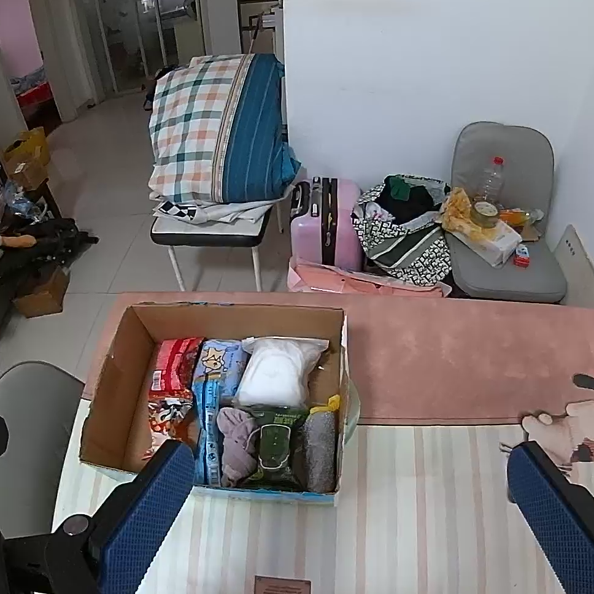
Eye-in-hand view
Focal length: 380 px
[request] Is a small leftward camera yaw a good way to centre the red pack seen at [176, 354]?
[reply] Yes
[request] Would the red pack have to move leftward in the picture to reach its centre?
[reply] No
